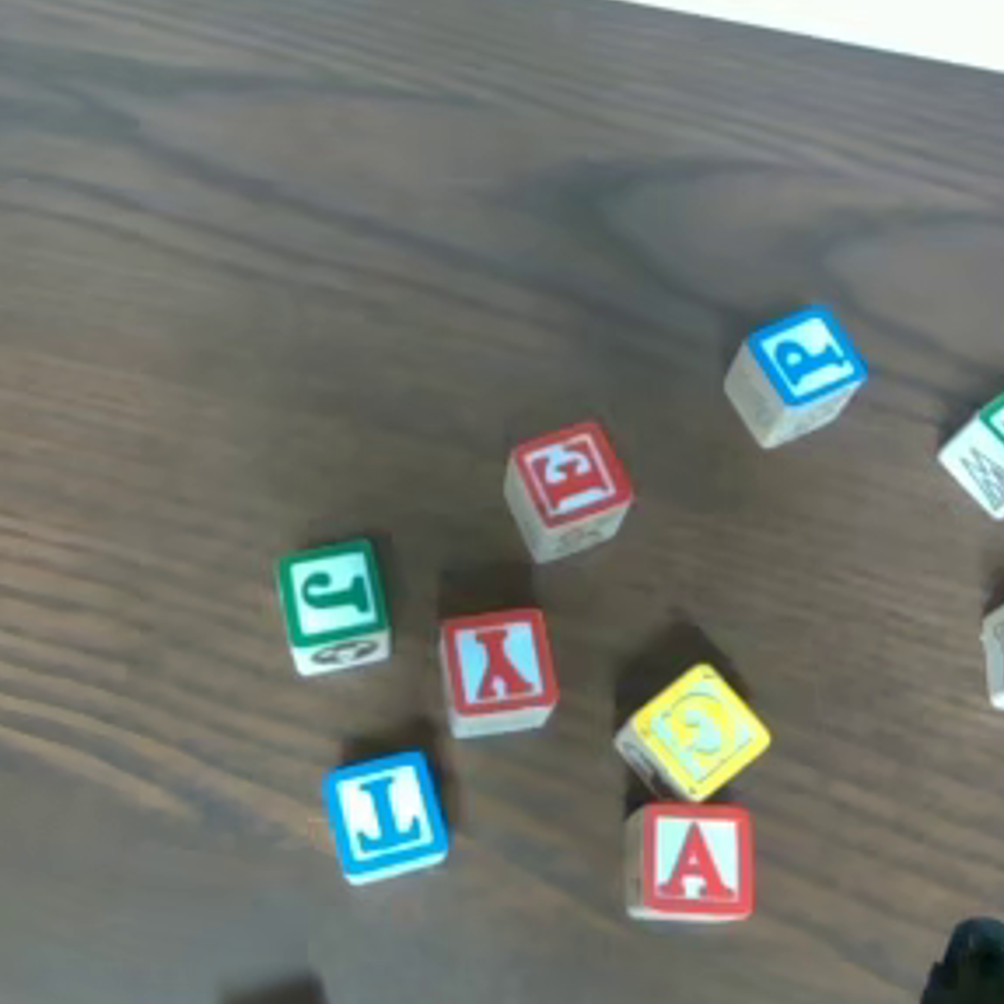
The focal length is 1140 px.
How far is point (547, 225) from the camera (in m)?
0.419
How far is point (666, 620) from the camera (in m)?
0.369
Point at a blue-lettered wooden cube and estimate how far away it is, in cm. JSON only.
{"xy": [795, 379], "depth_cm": 36.1}
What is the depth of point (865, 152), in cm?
42.6
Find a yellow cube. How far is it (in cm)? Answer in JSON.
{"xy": [694, 736], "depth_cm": 32.5}
